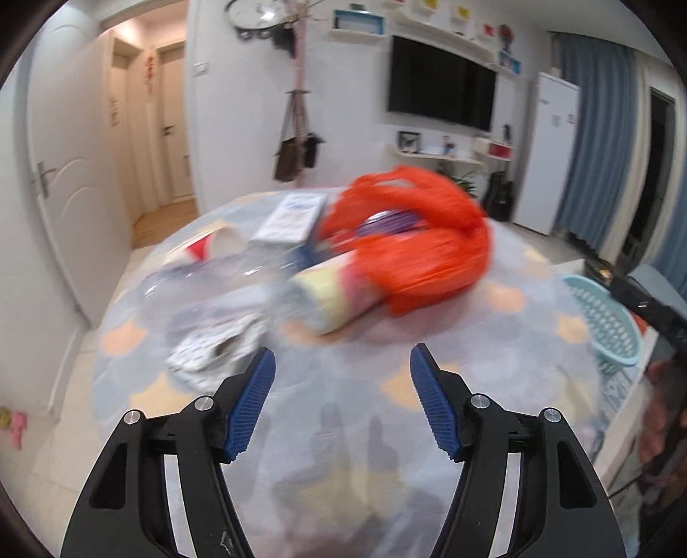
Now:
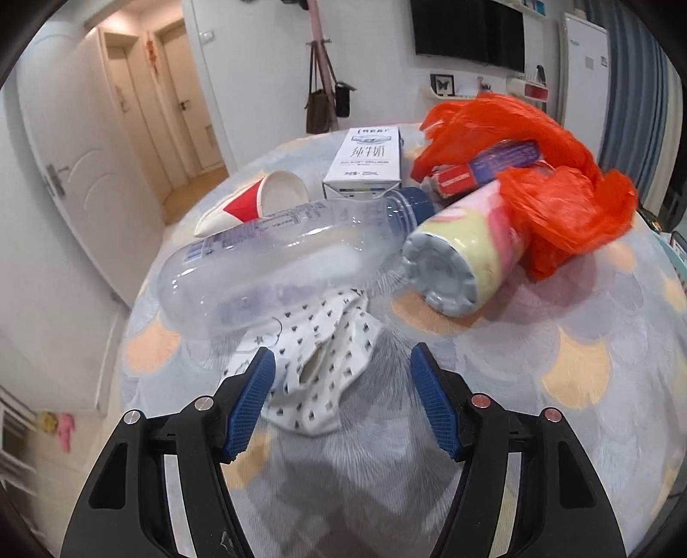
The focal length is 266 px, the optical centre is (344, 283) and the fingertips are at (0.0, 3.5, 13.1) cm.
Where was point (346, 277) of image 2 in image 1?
[260, 304]
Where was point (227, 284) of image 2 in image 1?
[180, 302]
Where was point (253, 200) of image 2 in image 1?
[207, 245]
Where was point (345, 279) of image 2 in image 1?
[259, 305]
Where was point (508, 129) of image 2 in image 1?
[387, 203]
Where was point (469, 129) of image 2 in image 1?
[357, 204]
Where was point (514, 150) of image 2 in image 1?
[398, 216]
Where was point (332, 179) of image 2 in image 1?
[258, 238]
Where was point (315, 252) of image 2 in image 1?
[241, 287]
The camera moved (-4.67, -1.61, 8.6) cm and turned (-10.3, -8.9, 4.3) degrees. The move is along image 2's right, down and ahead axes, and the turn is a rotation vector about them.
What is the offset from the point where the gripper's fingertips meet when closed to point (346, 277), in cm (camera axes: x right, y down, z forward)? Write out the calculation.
Same point in image 1: (260, 304)
Lens distortion: too large to triangulate
Depth: about 15.9 cm
Right of the camera = (x - centre x) * depth / focal length = (346 - 344) * 15.9 / 266 = 0.1 cm
Down from the camera = (y - centre y) * depth / focal length = (277 - 283) * 15.9 / 266 = -0.4 cm
Offset = (right, down, depth) - fingertips = (0.1, -0.4, 15.9) - (0.0, 3.5, 13.1) = (0.1, -3.9, 2.8) cm
Would the fingertips close on that exact spot? no
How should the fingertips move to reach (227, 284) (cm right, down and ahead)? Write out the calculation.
Same point in image 1: (180, 302)
Lens distortion: too large to triangulate
Depth: about 14.5 cm
Right of the camera: about -6.9 cm
Down from the camera: about 0.0 cm
Offset = (right, down, depth) - fingertips = (-6.9, 0.0, 14.5) - (0.0, 3.5, 13.1) = (-6.9, -3.5, 1.4) cm
Would the fingertips close on that exact spot? no
